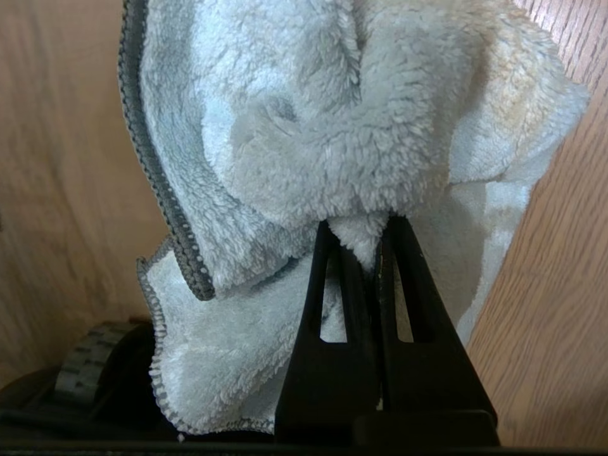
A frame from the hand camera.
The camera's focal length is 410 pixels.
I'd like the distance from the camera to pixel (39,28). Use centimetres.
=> 40.9 cm.
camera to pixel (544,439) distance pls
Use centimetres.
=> 49.5 cm.
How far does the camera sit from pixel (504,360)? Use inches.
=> 18.2 in.
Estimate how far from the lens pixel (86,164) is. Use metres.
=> 0.466 m.
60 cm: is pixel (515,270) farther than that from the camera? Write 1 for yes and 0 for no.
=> 0
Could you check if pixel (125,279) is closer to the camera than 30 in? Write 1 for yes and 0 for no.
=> 1
